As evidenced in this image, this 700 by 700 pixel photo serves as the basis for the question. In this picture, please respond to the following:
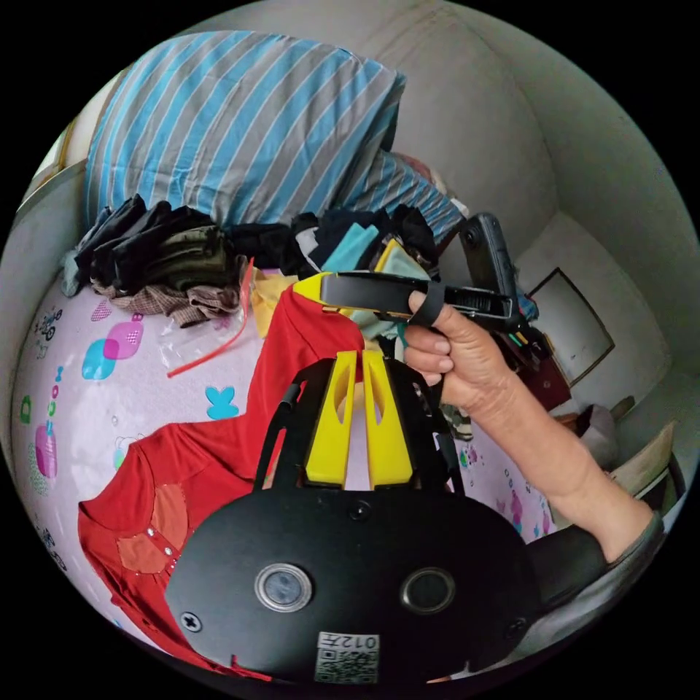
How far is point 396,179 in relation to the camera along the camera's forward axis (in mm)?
775

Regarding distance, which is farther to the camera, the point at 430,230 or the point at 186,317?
the point at 430,230

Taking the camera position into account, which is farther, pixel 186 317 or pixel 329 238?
pixel 329 238

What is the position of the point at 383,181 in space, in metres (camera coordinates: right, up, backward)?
(0.149, 0.837, -0.766)

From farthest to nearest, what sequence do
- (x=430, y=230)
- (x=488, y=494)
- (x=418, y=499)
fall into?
(x=430, y=230), (x=488, y=494), (x=418, y=499)

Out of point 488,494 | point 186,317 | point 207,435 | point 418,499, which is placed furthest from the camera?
point 488,494

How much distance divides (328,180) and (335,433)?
35.37 inches

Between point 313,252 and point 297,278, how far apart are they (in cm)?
10.8

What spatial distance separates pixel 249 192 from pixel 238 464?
0.819m

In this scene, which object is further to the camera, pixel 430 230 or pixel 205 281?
pixel 430 230

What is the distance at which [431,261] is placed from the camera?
98.8 centimetres

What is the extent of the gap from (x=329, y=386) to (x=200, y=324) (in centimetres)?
53.0

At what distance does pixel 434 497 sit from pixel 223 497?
39.8cm

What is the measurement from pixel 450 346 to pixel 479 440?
75.5 centimetres

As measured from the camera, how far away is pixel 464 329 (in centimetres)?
13.3

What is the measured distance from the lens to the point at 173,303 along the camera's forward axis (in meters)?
0.389

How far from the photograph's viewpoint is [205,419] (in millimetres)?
341

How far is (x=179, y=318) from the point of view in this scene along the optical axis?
0.390m

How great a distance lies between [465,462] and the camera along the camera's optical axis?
22.79 inches

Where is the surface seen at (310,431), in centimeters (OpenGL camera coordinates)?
(-1.6, -2.9, -7.6)

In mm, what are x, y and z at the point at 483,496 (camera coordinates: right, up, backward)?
(457, -490, -525)

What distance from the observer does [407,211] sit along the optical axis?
919 millimetres

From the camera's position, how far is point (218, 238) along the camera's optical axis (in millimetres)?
474
